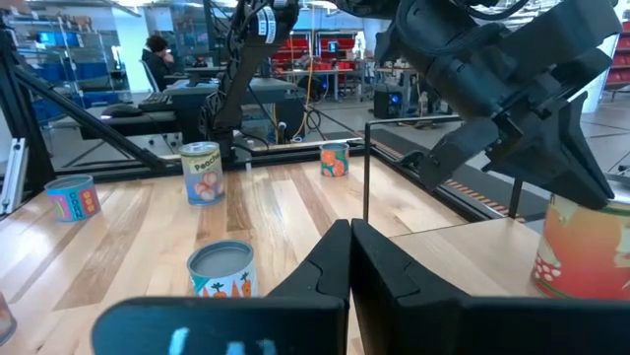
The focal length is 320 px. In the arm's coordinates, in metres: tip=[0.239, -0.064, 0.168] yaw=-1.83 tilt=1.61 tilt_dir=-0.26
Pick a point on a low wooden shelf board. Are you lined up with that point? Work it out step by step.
Low wooden shelf board: at (463, 242)
Where the gripper would land if lowered vertically: below the picture
Gap right in the picture ≈ 0.139 m
Gap up in the picture ≈ 0.206 m
Picture right, in the arm's axes = (cos(yaw), sin(yaw)) = (cos(-1.83), sin(-1.83)) = (-0.256, -0.967)
Picture up, in the arm's axes = (-sin(yaw), cos(yaw)) = (0.967, -0.256)
Move = gap right · picture right + gap up · picture up = 0.139 · (-0.256, -0.967) + 0.206 · (0.967, -0.256) = (0.164, -0.187) m
Goal = tip + move = (0.239, -0.064) + (0.164, -0.187) = (0.403, -0.251) m
Length of the move = √(0.164² + (-0.187)²) = 0.249 m
Lined up (within 0.02 m)? 0.249 ≥ 0.02, so no
